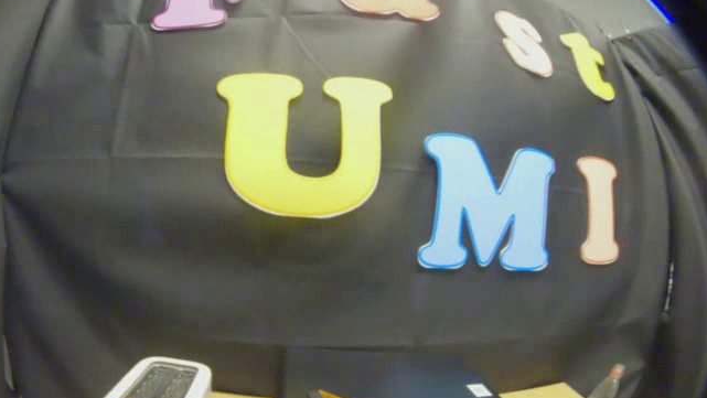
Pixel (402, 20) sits 74.5 cm from the camera.
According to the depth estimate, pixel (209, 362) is 63.1 cm from the camera.
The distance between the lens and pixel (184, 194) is 63.0 cm.
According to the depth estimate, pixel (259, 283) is 65.7 cm from the camera.
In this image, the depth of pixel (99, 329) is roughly 57.0 cm.
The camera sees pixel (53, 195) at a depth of 52.7 cm.
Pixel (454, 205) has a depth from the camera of 74.3 cm.
